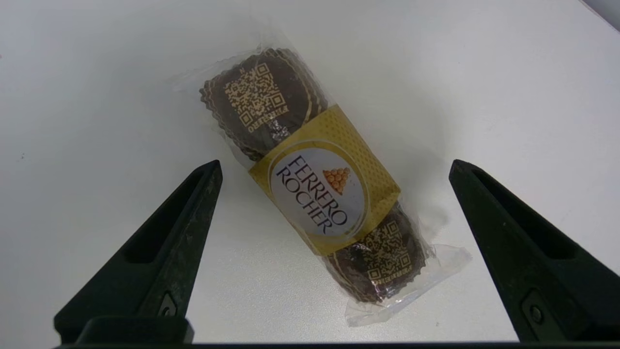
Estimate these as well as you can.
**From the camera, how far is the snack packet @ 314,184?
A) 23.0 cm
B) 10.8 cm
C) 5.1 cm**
B)

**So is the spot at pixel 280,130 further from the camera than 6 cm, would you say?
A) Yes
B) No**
A)

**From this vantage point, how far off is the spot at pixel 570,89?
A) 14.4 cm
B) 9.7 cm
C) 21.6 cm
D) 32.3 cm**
A)

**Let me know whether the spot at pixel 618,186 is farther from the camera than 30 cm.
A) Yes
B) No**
B)

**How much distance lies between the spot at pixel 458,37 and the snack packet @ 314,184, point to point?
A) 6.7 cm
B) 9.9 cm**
B)

